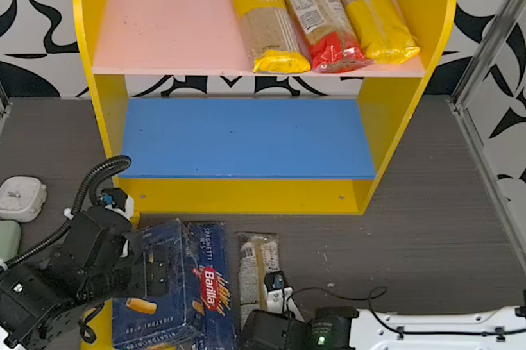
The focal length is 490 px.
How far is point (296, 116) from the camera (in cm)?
102.2
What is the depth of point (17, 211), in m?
0.983
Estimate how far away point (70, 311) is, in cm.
51.1
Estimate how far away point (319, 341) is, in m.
0.574
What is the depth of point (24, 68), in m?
1.199
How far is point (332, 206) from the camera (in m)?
1.015
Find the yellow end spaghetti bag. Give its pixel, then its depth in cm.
(383, 30), 71.9 cm
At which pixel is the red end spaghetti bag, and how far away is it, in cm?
(322, 18), 72.9 cm
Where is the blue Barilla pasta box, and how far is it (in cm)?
(160, 322), 77.0 cm
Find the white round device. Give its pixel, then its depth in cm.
(17, 198), 100.1 cm
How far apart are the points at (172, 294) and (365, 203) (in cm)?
44.8
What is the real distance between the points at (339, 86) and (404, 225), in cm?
40.5
